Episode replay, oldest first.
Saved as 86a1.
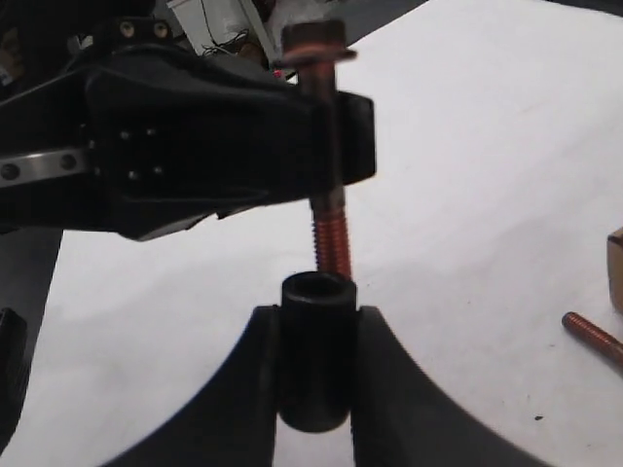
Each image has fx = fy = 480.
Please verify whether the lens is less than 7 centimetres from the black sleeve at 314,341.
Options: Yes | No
No

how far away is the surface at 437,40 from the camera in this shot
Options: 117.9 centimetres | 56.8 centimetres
56.8 centimetres

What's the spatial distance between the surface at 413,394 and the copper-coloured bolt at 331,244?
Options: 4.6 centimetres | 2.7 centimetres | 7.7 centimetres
4.6 centimetres

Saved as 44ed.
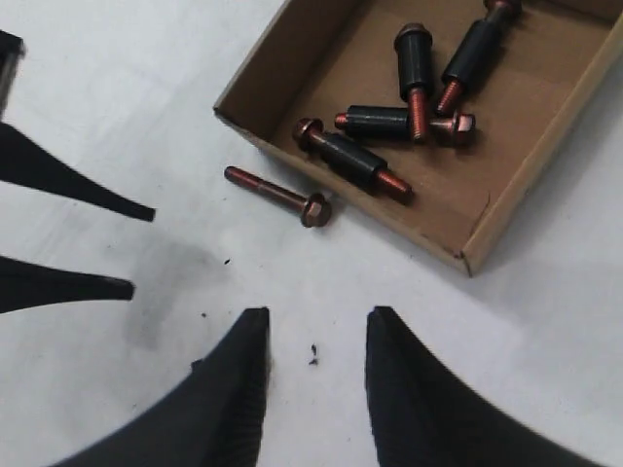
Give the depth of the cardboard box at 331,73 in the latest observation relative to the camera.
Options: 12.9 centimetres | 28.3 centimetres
28.3 centimetres

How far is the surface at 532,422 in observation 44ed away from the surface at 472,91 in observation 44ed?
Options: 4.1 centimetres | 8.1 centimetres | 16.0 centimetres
16.0 centimetres

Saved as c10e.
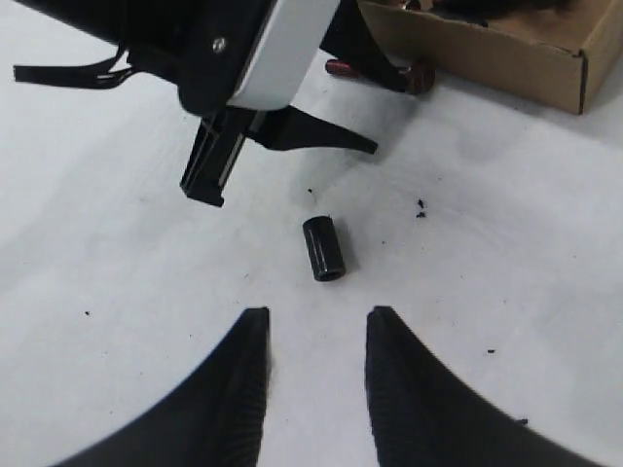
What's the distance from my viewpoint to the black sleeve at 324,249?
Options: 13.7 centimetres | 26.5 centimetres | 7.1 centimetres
26.5 centimetres

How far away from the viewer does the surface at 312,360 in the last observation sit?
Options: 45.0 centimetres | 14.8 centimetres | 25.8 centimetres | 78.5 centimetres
25.8 centimetres

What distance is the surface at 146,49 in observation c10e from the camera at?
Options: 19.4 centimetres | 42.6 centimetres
19.4 centimetres

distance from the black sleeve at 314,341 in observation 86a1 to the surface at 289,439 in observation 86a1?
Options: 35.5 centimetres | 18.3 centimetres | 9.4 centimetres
18.3 centimetres

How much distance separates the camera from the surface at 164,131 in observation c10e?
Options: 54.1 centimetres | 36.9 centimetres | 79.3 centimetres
36.9 centimetres

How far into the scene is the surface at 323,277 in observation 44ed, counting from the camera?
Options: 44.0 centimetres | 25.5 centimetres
25.5 centimetres

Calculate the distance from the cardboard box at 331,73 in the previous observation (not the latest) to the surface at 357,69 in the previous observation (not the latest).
1.6 centimetres

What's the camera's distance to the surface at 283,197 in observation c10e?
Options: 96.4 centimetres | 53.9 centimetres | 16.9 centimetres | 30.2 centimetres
30.2 centimetres

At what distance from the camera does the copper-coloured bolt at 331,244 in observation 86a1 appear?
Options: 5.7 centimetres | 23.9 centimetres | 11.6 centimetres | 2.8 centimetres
11.6 centimetres

